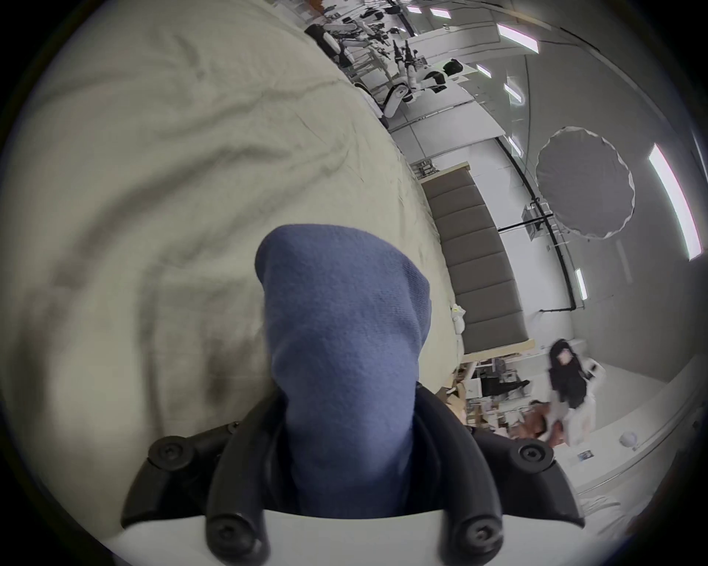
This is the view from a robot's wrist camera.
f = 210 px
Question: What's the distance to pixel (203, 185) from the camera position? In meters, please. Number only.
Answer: 0.091

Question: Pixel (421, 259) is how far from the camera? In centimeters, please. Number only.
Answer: 53.4

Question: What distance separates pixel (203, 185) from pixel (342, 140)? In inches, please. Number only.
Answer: 10.7

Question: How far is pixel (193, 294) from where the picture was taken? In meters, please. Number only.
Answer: 0.080

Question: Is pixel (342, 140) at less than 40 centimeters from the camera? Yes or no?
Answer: Yes.

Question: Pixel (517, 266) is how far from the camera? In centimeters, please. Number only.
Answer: 570.2

